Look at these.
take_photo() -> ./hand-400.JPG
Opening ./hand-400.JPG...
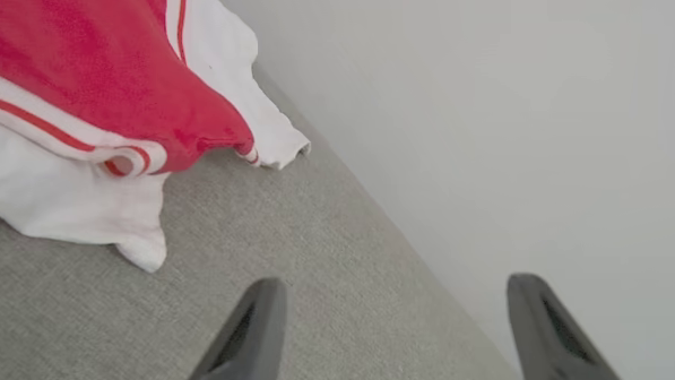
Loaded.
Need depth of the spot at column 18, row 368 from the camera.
17.9 cm
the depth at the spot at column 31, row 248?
20.2 cm
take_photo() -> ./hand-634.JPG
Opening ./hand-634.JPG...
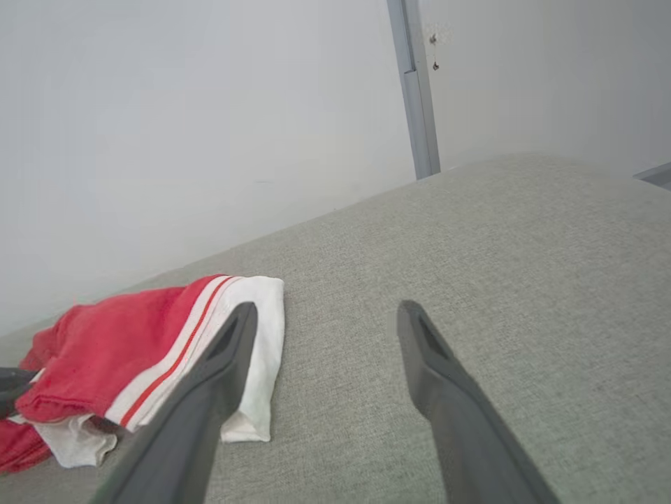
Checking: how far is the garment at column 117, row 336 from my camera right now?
22.8 cm
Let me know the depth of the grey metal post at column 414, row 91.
59.0 cm
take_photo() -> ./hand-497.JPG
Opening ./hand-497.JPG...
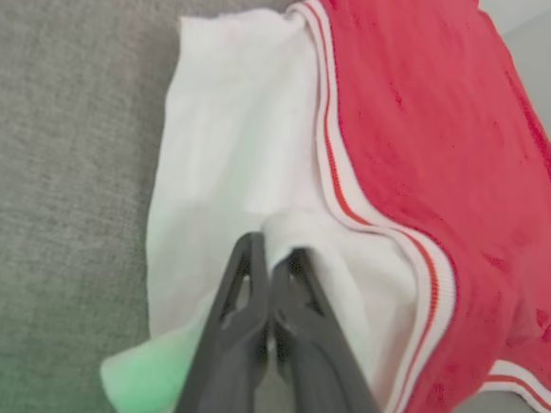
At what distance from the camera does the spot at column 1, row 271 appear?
10.1 cm
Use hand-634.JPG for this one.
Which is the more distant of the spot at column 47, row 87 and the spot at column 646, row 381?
the spot at column 47, row 87
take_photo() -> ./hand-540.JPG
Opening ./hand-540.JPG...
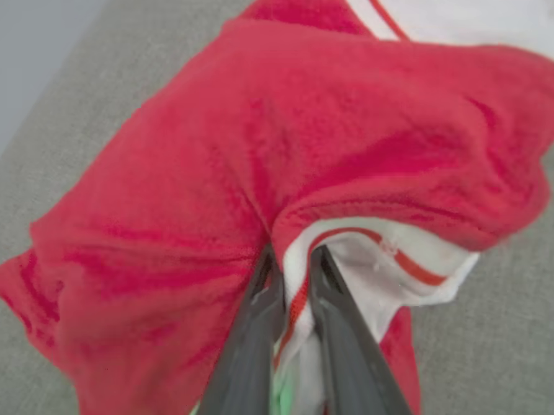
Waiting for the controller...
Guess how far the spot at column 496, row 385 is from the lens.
9.9 cm
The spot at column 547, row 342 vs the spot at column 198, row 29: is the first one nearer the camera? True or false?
true
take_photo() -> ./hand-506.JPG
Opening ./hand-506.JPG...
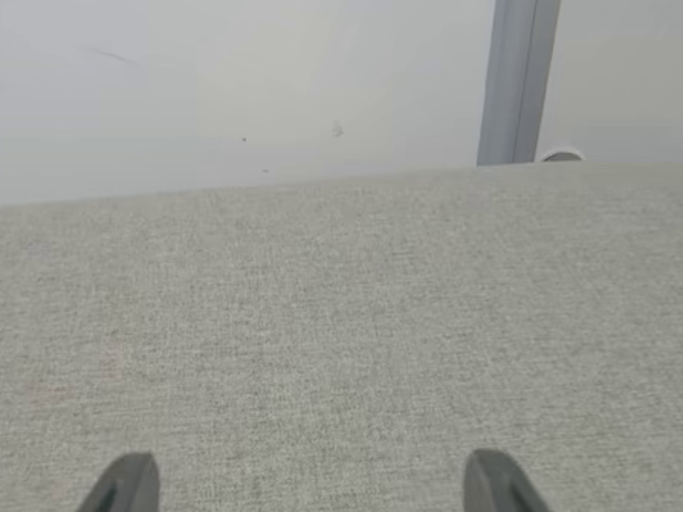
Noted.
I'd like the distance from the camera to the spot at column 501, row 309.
28.2 cm
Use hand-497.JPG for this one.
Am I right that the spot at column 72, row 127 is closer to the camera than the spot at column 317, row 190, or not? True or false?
true
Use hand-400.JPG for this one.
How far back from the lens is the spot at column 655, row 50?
51.2 cm
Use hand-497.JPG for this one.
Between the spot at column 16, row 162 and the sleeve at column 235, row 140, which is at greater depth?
the sleeve at column 235, row 140
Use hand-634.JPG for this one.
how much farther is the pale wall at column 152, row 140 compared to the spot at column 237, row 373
39.9 cm
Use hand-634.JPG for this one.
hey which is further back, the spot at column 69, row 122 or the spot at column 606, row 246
the spot at column 69, row 122
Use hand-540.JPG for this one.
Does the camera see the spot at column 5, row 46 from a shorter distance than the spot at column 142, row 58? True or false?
false
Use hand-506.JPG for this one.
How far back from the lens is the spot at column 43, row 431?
22.1 cm
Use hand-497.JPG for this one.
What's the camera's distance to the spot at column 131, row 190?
12.3 cm
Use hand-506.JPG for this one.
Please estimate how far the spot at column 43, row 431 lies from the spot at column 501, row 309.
16.4 cm
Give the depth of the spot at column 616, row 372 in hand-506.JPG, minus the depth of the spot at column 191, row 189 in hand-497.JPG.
13.1 cm
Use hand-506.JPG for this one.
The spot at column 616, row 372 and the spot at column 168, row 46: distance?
35.6 cm
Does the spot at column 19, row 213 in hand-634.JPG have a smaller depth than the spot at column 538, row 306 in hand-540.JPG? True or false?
false
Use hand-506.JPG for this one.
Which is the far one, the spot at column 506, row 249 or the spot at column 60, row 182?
the spot at column 60, row 182
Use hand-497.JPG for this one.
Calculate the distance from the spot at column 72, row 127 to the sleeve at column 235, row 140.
4.3 cm
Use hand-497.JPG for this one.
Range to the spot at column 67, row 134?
11.3 cm
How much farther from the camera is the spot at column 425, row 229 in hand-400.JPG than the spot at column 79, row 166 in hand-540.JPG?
46.6 cm
